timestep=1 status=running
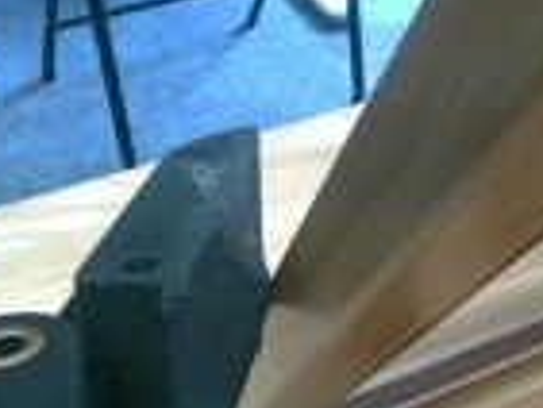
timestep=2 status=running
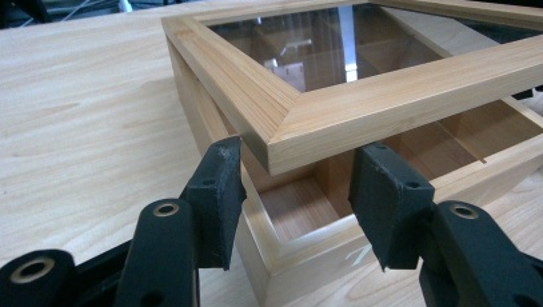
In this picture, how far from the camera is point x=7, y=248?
7.9 inches

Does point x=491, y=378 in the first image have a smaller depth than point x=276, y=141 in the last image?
no

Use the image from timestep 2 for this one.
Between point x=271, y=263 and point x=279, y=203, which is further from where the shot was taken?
point x=279, y=203

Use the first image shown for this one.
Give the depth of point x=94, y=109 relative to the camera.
59.6 inches

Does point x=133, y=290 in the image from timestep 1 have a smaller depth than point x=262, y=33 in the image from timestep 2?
yes

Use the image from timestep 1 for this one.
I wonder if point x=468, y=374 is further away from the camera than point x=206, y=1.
no

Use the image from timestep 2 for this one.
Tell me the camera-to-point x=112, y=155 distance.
10.1 inches

